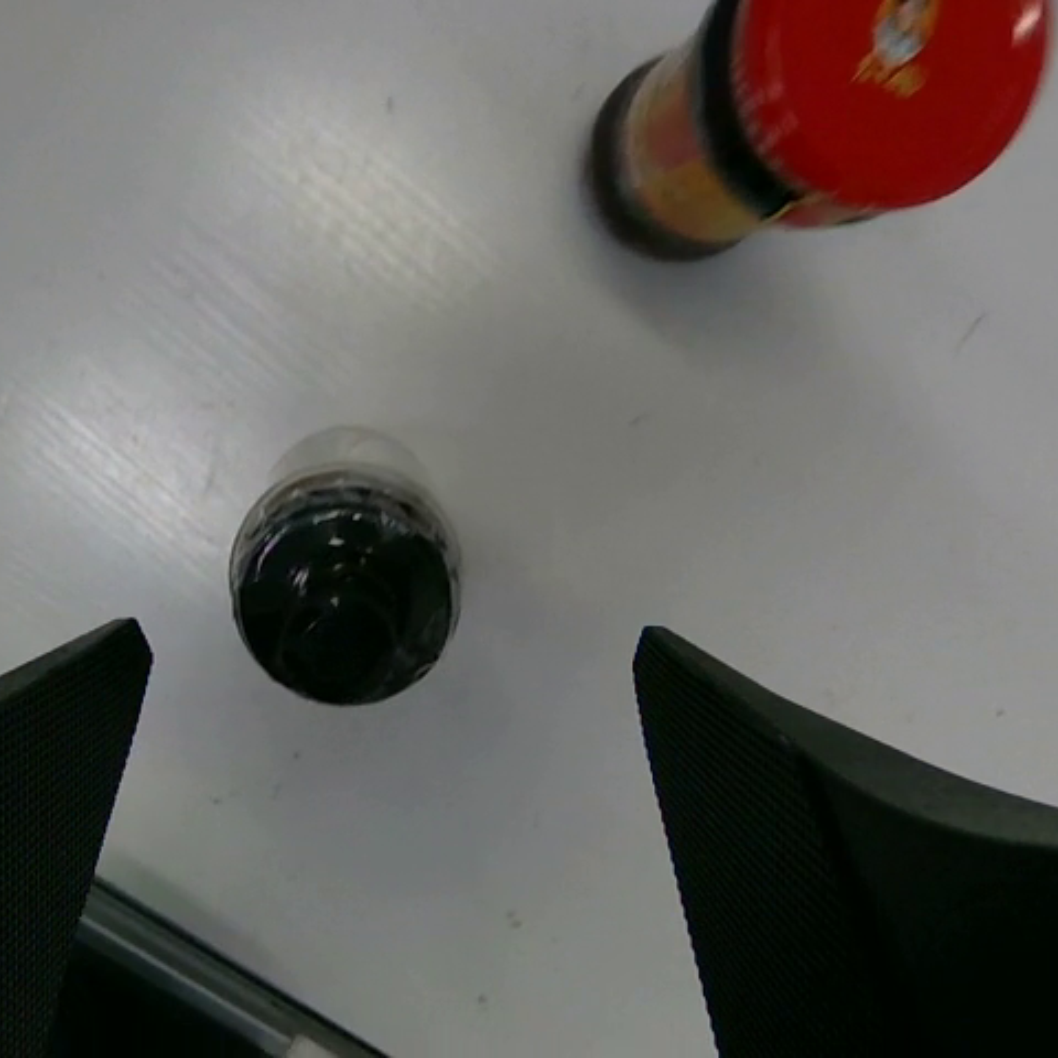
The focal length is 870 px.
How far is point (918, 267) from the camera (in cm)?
31.6
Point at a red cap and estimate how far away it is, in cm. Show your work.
Location: (876, 104)
Opposite edges: (739, 104), (1030, 104)
Size in the image = 1030 - 739 = 291 px
Physical size ≈ 6.1 cm
Distance = focal length * physical size / size in the image = 870 * 6.1 / 291 = 18.2 cm
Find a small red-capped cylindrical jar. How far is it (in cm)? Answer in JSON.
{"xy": [803, 111], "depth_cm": 17.4}
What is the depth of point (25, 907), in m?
0.107
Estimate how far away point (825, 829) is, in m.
0.079
